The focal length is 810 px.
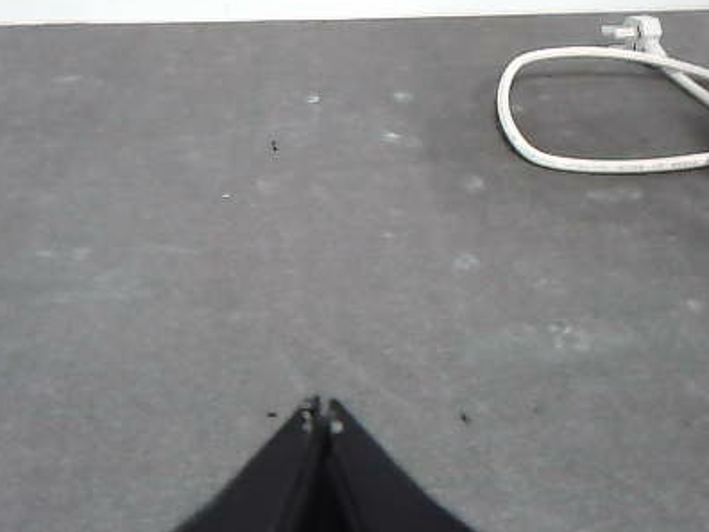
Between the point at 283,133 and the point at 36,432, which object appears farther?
the point at 283,133

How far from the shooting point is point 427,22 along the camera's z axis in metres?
0.740

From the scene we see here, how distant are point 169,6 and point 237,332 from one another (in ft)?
1.541

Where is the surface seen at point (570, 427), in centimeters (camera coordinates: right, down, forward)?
(8.0, 6.0, 30.7)

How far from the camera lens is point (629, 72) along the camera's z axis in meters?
0.624

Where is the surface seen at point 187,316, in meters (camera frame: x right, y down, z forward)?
(-0.075, 0.022, 0.360)

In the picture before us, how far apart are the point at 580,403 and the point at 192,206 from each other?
23.2 centimetres

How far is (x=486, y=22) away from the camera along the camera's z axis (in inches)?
29.11

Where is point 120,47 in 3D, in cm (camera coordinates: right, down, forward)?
(-19.5, -18.3, 67.2)

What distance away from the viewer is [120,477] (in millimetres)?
281

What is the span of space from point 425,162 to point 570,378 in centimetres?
20.2

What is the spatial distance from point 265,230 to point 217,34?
1.127 ft

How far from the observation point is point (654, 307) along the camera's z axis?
1.217 feet

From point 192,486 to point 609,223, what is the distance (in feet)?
0.865

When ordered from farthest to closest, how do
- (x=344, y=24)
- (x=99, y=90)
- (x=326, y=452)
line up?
(x=344, y=24), (x=99, y=90), (x=326, y=452)

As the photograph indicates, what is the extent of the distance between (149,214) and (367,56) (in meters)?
0.289

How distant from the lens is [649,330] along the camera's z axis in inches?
14.05

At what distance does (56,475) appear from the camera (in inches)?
11.04

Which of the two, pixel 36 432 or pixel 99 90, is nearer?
pixel 36 432

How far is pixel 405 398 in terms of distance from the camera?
0.318m

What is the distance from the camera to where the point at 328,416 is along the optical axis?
0.122 m

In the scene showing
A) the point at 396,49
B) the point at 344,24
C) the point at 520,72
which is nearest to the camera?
the point at 520,72

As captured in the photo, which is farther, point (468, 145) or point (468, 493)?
point (468, 145)
